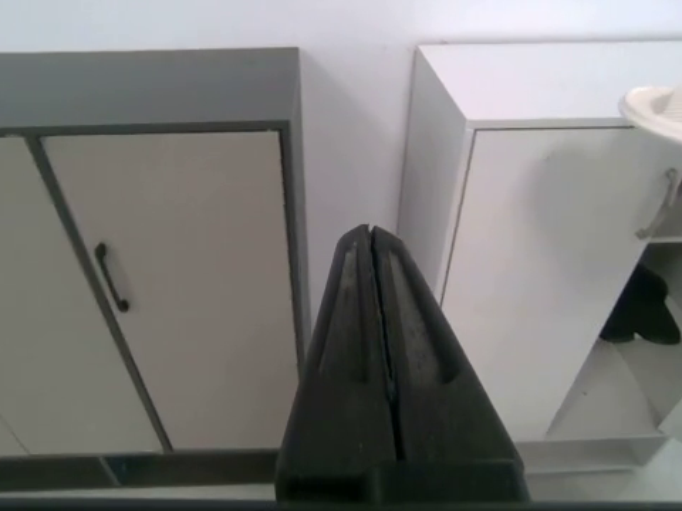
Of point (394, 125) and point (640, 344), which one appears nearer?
point (394, 125)

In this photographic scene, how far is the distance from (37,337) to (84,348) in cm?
6.1

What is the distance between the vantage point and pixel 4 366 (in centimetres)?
67.7

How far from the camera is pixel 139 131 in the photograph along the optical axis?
45.1 cm

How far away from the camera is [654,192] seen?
20.58 inches

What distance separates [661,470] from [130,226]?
3.574ft

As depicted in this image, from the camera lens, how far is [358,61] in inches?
26.80

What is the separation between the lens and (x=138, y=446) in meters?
0.82

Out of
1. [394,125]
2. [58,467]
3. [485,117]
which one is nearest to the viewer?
[485,117]

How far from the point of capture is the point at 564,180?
502mm

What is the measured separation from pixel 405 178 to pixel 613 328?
416 mm

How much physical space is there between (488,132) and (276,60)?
29.5 cm

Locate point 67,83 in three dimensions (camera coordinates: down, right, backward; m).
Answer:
(-0.198, -0.315, -0.545)

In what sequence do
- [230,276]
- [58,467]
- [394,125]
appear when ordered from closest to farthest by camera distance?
[230,276] → [394,125] → [58,467]

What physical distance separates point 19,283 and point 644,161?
2.353 feet

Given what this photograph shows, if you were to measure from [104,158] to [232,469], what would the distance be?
27.17 inches

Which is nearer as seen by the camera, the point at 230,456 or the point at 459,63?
the point at 459,63

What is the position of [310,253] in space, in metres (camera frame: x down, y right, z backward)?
(-0.004, -0.059, -0.893)

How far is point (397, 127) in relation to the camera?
2.442 ft

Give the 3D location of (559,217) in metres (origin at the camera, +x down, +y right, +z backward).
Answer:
(-0.042, 0.240, -0.534)

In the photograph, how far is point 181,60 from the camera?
610 millimetres

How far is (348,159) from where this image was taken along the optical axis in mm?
778

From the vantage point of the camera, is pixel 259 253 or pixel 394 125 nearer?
pixel 259 253
